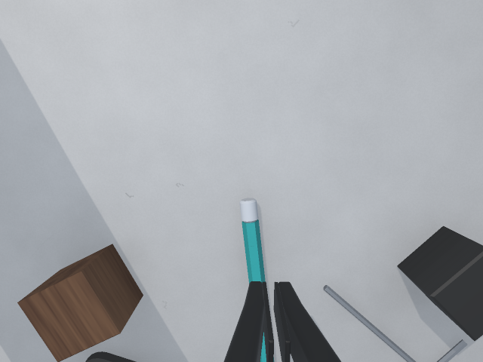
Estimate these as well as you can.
For the arm to point straight at the cube at (83, 303), its up/down shift in the gripper's own frame is 8 mm down.
The approach-axis offset between the TCP and the block at (450, 277) is 10 mm.
Compared with the fingertips, the block at (450, 277) sits off to the side by 78 mm right.
The TCP reaches the pencil after a tool-frame translation of 6 mm left, 9 mm up and 31 mm forward.
The TCP reaches the hex key after a tool-frame translation of 65 mm right, 44 mm down and 38 mm forward.
In the gripper's forward direction, the gap from the tips to the spot at (105, 197) measures 38 mm.
Aligning the fingers with the block at (450, 277), as seen in the wrist camera, takes a vertical move of 3 mm up.
Before approaching the spot at (105, 197), the arm must first move 81 mm left and 32 mm up.
